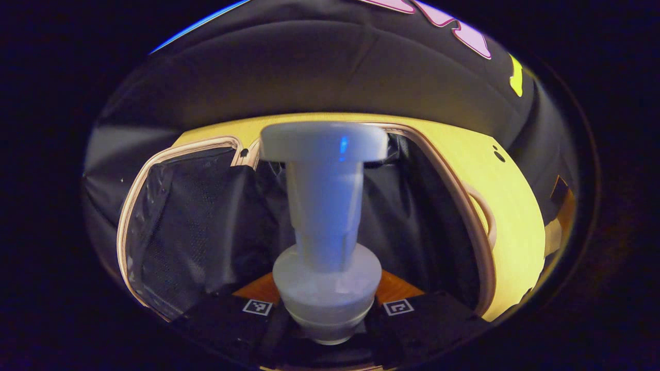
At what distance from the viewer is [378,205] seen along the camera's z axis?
20.3 cm

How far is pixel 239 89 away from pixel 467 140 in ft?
2.011

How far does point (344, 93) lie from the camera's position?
0.935ft

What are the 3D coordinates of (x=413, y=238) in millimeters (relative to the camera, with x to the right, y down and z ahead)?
(93, 65, 170)

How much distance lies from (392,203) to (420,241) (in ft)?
0.215

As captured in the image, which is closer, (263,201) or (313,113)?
(263,201)

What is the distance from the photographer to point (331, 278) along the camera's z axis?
0.073m

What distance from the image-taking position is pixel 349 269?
78 millimetres

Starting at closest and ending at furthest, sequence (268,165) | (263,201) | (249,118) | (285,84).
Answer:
(263,201), (268,165), (285,84), (249,118)

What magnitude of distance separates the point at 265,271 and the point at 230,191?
0.094 meters

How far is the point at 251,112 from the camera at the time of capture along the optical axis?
318 millimetres

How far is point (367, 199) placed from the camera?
209 millimetres

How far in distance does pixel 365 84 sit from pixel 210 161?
31.3cm

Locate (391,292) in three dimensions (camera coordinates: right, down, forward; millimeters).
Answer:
(36, 73, 80)

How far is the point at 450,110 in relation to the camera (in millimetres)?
318

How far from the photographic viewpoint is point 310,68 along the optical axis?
208 mm

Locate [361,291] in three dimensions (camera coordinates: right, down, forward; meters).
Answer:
(0.014, 0.059, 0.069)

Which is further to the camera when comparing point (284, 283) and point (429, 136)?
point (429, 136)

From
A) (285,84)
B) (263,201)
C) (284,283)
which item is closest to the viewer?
(284,283)

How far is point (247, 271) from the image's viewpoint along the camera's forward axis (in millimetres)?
114

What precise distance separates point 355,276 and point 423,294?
45mm

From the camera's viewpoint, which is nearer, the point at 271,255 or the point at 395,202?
the point at 271,255

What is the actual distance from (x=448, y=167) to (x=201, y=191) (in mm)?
299
